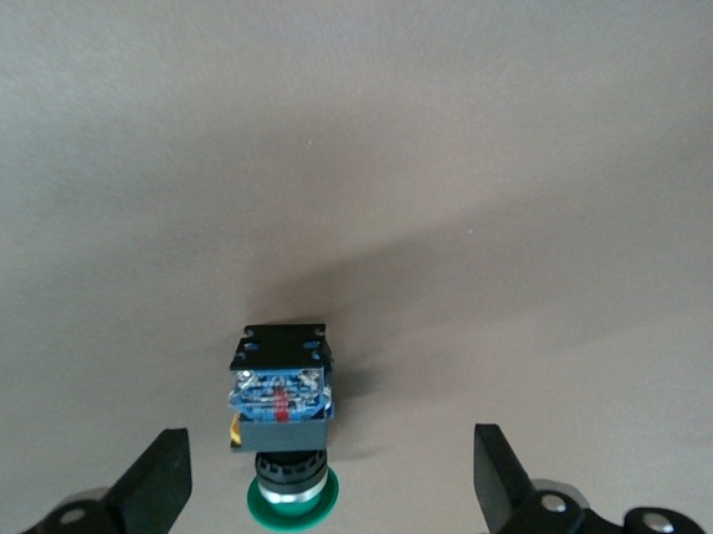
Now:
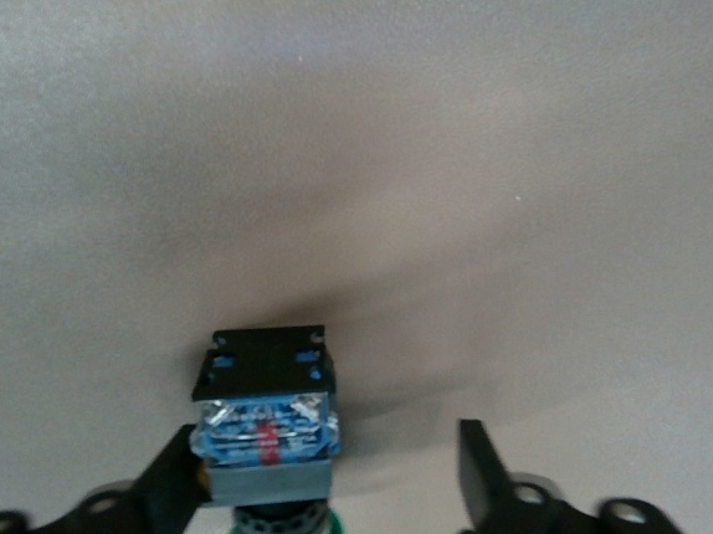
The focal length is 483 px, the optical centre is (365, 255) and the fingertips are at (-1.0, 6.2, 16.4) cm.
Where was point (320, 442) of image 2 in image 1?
[318, 405]
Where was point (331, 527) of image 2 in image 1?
[327, 475]
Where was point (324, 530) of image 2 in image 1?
[323, 477]
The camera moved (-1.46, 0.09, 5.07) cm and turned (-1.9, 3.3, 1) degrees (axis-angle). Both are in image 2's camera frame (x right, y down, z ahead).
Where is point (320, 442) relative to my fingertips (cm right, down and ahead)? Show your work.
In image 1: (318, 405)
Lens distortion: small
With the camera's turn undone = (318, 405) rotated by (1.9, -3.3, -1) degrees = (293, 390)
Shift in y = 390 − 442 = -52 px
Pixels from centre = 390 − 255 = 135 px
Depth = (focal length × move down − pixels from centre × move ahead) / shift = (483 × 0.09 − 135 × 5.07) / (-52) = (43.47 − 684.45) / (-52) = -640.98 / (-52) = 12.3 cm
Right of the camera = (x − centre x) × depth / focal length = (320 − 365) × 12.3 / 483 = -1.1 cm
Down from the camera = (y − centre y) × depth / focal length = (442 − 255) × 12.3 / 483 = 4.8 cm
From the fingertips = (right, down, depth) − fingertips = (-1.1, 4.8, 12.3) − (-1.0, 6.2, 16.4) = (-0.1, -1.4, -4.1) cm
Between the fingers? maybe
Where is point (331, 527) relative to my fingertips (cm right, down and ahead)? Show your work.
In image 1: (327, 475)
Lens distortion: small
With the camera's turn undone = (327, 475) rotated by (1.9, -3.3, -1) degrees = (303, 458)
Shift in y = 458 − 527 = -69 px
Pixels from centre = 458 − 255 = 203 px
Depth = (focal length × move down − pixels from centre × move ahead) / shift = (483 × 0.09 − 203 × 5.07) / (-69) = (43.47 − 1029.21) / (-69) = -985.74 / (-69) = 14.3 cm
Right of the camera = (x − centre x) × depth / focal length = (331 − 365) × 14.3 / 483 = -1.0 cm
Down from the camera = (y − centre y) × depth / focal length = (527 − 255) × 14.3 / 483 = 8.1 cm
From the fingertips = (right, down, depth) − fingertips = (-1.0, 8.1, 14.3) − (-1.0, 6.2, 16.4) = (0.0, 1.9, -2.1) cm
Between the fingers? maybe
